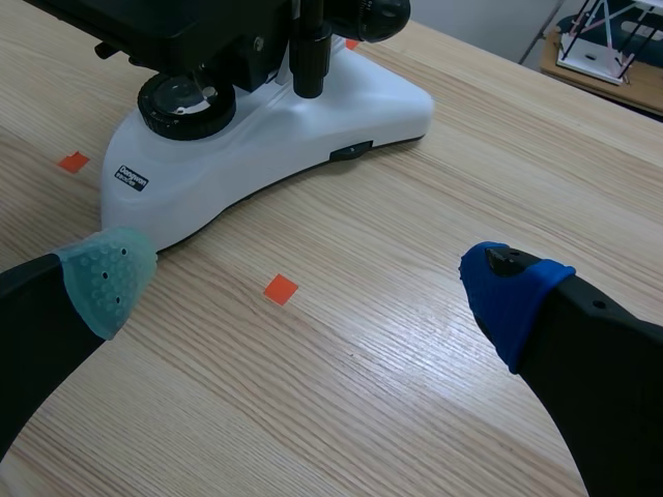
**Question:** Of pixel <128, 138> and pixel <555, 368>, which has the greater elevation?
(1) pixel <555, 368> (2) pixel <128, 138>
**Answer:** 1

